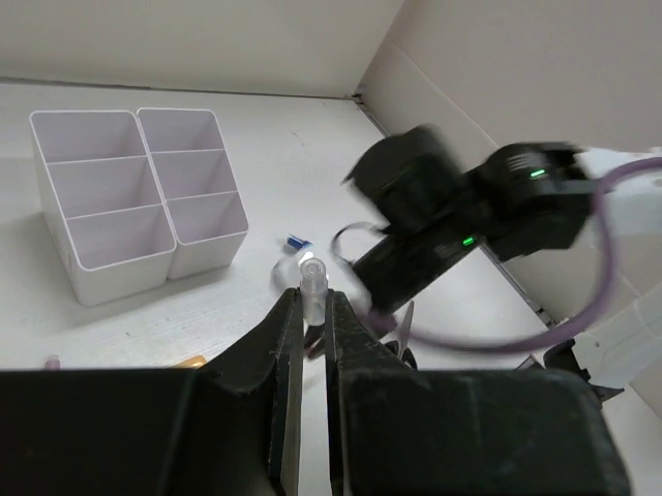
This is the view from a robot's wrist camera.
Question: By what amount is pixel 368,55 deeper than pixel 339,18? Use millimetres.
Answer: Depth difference is 138 millimeters.

Question: By what amount is pixel 287,142 deeper than pixel 127,188? Use millimetres.
Answer: Depth difference is 322 millimeters.

Question: How far is pixel 332,45 from me, looking through this camera? Use millimetres.
Answer: It's about 857 millimeters away.

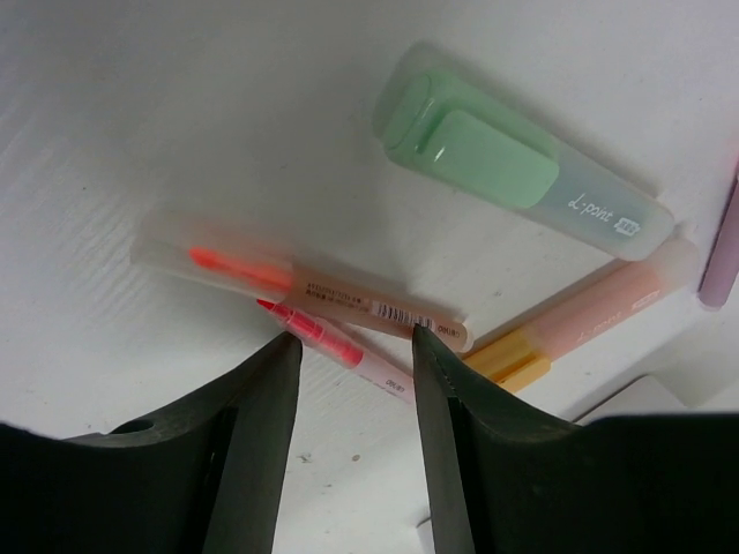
Question: By what amount is pixel 547,302 deeper than pixel 377,125? Use millimetres.
Answer: Depth difference is 75 millimeters.

Question: By what amount is pixel 396,292 deeper than pixel 442,115? Use millimetres.
Answer: Depth difference is 49 millimeters.

Question: How far is pixel 203,416 from me, looking through this camera? Use millimetres.
Answer: It's about 79 millimeters away.

